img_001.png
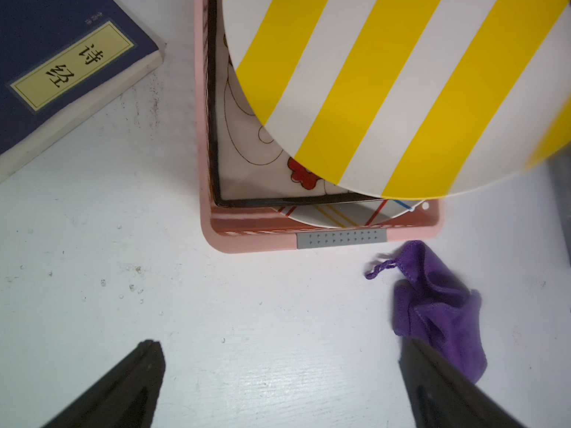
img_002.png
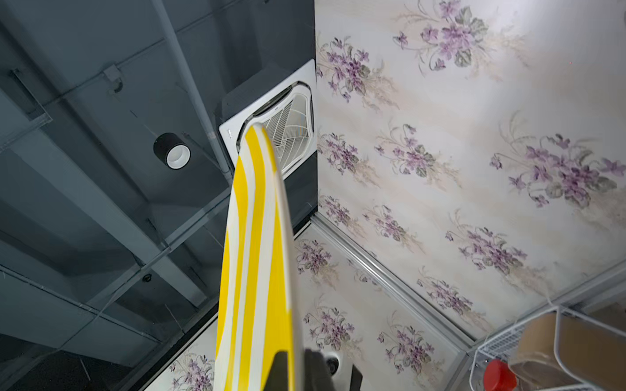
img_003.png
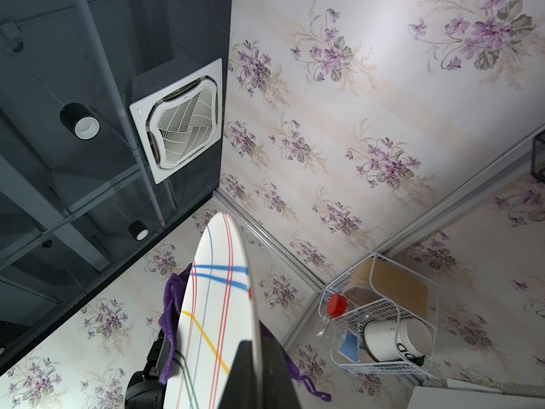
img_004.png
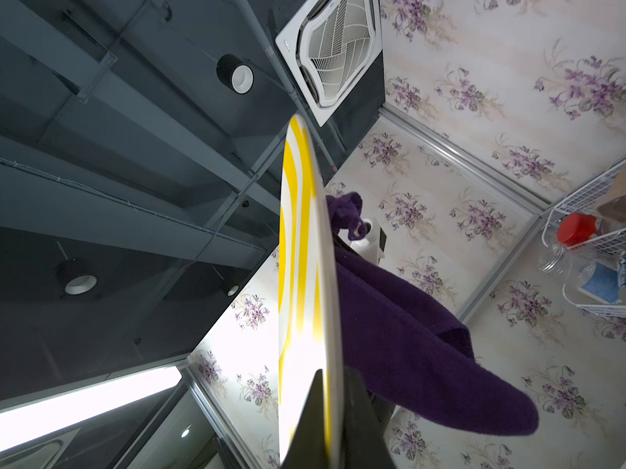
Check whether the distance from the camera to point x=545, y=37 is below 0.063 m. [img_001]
no
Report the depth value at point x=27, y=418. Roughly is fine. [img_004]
approx. 0.52 m
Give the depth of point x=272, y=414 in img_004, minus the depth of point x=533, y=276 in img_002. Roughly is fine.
0.24 m
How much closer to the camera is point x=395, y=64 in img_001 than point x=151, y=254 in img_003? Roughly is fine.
0.71 m
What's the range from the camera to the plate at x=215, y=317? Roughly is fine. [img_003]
approx. 0.15 m
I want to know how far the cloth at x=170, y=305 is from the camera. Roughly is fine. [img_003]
approx. 0.31 m
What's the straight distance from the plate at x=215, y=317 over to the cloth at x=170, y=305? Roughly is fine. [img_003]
approx. 0.20 m
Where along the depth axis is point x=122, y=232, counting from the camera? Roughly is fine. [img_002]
approx. 2.11 m
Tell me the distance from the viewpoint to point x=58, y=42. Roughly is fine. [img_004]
approx. 1.28 m
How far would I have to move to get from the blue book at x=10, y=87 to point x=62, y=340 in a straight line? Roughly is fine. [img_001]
approx. 0.19 m
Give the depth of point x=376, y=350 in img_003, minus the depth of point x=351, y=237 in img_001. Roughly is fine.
0.36 m
